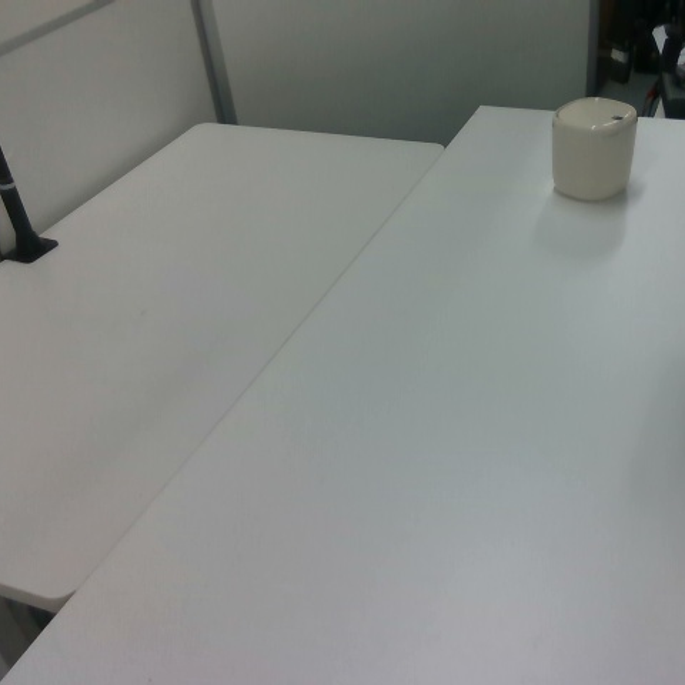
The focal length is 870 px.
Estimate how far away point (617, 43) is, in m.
0.964
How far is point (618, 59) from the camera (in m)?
0.989
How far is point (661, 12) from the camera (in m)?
0.967
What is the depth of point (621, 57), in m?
0.986
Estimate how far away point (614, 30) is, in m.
0.971
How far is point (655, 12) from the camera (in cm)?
96.7
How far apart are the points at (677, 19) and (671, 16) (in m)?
0.028
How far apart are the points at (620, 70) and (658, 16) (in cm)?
6.9
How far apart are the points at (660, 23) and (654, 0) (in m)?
0.034
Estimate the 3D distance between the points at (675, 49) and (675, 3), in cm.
6.8
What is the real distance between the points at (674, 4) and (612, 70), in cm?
9.8
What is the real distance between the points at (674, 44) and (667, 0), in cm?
8.6
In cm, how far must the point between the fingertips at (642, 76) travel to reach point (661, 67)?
4.4
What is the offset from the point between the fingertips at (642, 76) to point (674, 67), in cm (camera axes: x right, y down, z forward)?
4.1, -1.5, 1.4
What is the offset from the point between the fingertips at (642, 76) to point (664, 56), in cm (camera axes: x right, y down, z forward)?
3.1, -3.0, 2.0
